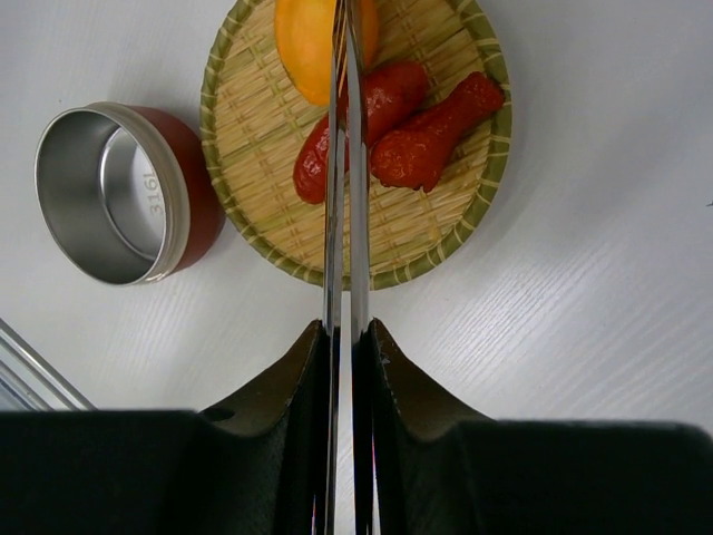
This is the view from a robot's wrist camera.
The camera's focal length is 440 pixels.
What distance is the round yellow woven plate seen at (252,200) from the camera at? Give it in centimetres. Around 27.1 cm.
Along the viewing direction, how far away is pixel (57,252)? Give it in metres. Roughly 0.378 m.
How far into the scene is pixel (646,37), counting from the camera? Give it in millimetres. 191 mm.
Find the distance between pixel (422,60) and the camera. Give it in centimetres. Somewhere near 21.5 cm.
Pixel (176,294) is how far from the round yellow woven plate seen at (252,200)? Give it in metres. Best guess: 0.120 m.
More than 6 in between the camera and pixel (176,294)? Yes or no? Yes
